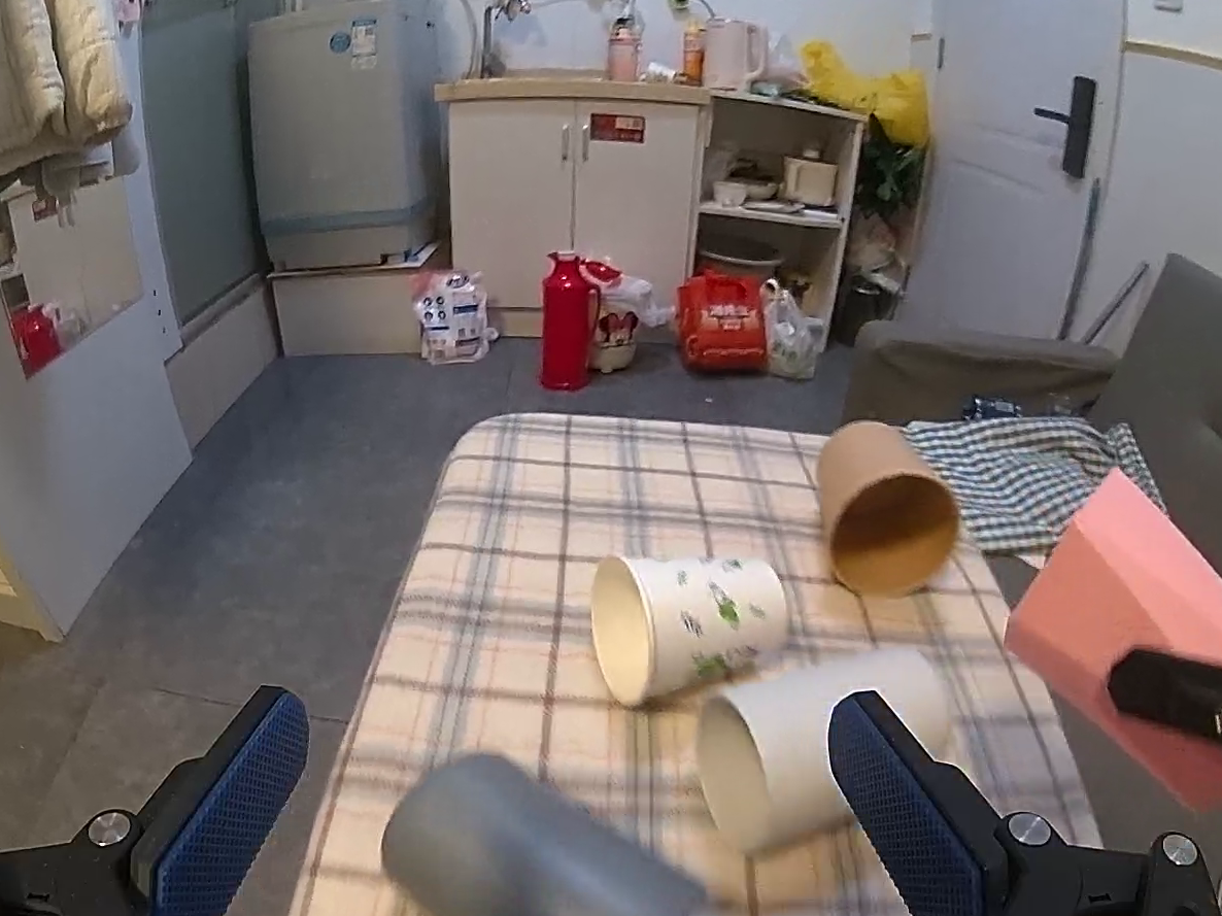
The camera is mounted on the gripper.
<question>Am I right that the patterned cup at x=696, y=619 is wider than 0.03 metres?</question>
<answer>yep</answer>
<question>Tell me the distance between the camera and the brown paper cup at x=890, y=517. No need to be exact.</question>
<answer>0.41 metres</answer>
<question>Estimate the camera's range to the patterned cup at x=696, y=619. No need to be exact.</question>
<answer>0.28 metres</answer>
<question>What length does the patterned cup at x=696, y=619 have? No need to be exact.</question>
<answer>0.10 metres</answer>
